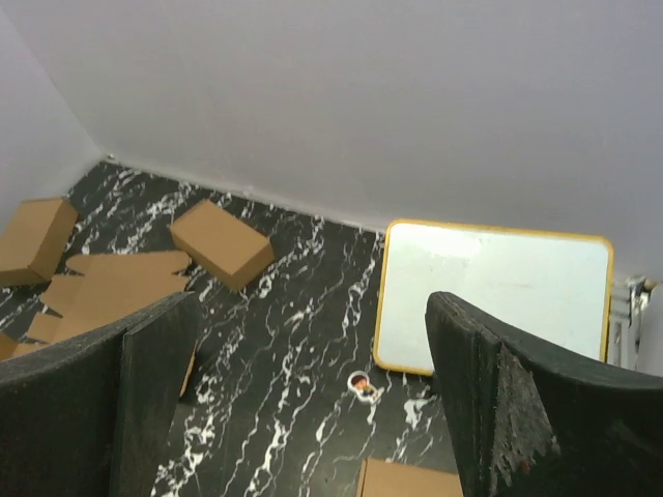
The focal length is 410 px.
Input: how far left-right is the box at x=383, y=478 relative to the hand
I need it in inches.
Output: It's 2.8 inches right.
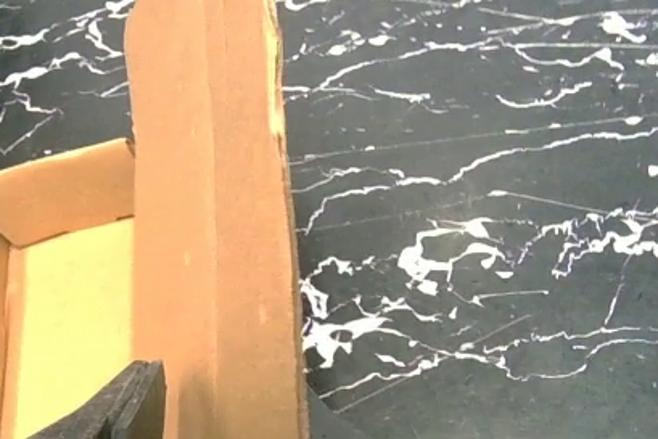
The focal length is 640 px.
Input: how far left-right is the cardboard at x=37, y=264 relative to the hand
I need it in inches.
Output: It's 3.7 inches left.
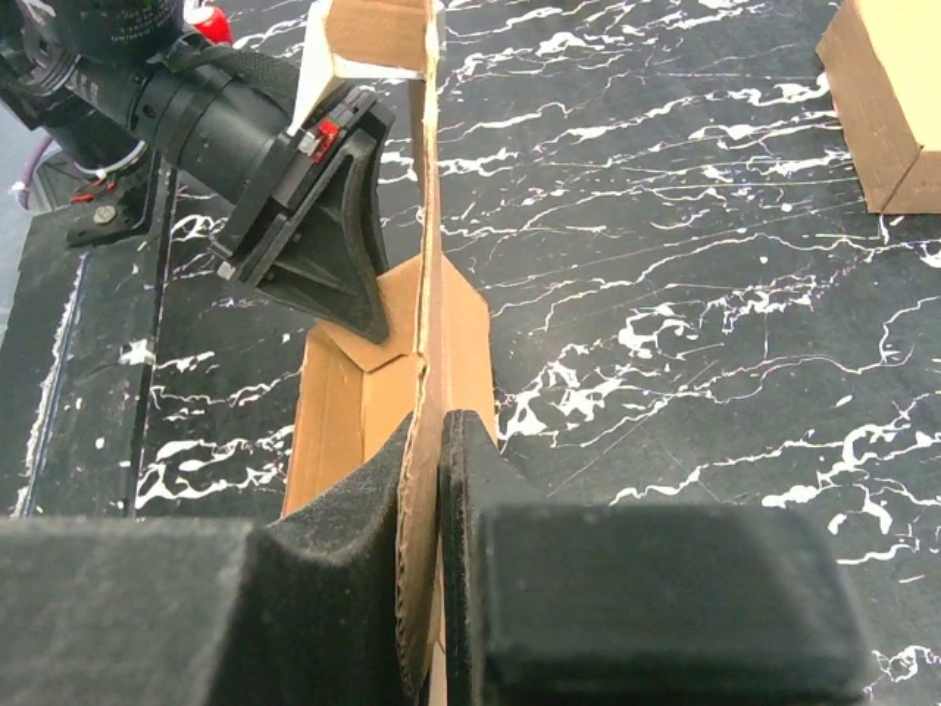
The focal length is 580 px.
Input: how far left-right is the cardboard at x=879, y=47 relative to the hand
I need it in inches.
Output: It's 11.1 inches right.
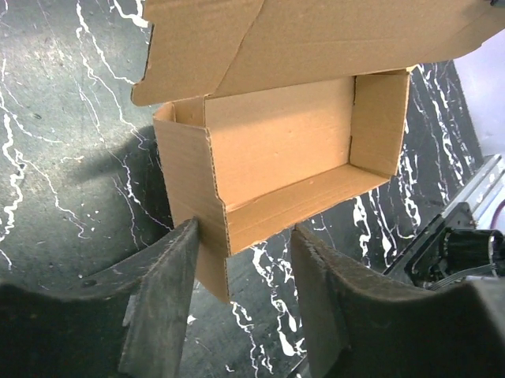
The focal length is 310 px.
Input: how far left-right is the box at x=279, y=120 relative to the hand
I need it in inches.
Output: It's 1.1 inches right.
